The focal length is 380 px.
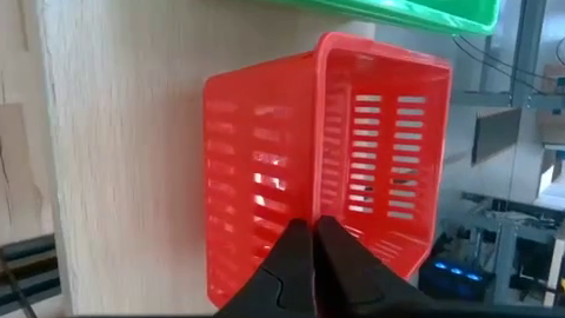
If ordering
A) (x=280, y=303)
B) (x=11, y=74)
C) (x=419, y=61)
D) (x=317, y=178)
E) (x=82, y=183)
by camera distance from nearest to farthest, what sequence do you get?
(x=280, y=303)
(x=317, y=178)
(x=82, y=183)
(x=419, y=61)
(x=11, y=74)

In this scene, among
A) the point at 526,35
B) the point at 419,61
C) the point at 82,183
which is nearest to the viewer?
the point at 82,183

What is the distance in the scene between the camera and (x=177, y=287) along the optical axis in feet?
0.58

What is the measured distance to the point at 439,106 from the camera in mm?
186

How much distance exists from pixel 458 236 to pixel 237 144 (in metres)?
2.76

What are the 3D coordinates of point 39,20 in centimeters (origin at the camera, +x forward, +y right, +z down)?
(11.8, -7.8, -4.4)

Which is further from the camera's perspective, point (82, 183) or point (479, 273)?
point (479, 273)

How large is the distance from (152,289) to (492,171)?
10.133 ft

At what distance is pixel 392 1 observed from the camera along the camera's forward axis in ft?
0.41

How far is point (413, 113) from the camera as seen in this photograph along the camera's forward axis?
0.19 meters

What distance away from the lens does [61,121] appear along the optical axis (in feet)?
0.42

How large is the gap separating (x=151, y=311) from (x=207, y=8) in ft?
0.45

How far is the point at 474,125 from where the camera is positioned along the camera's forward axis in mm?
2451

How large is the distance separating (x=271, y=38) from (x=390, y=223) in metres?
0.11

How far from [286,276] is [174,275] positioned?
0.400 feet

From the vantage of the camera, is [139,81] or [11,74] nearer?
[139,81]

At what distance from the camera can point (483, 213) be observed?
104.61 inches

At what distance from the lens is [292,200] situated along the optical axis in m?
0.11

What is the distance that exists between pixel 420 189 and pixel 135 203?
13.6 centimetres

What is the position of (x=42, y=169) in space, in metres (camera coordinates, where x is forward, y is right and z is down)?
(0.256, -0.168, 0.007)

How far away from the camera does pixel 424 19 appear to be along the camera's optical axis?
14.7cm

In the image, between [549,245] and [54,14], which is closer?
[54,14]

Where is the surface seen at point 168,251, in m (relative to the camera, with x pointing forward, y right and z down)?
(0.170, -0.052, 0.042)
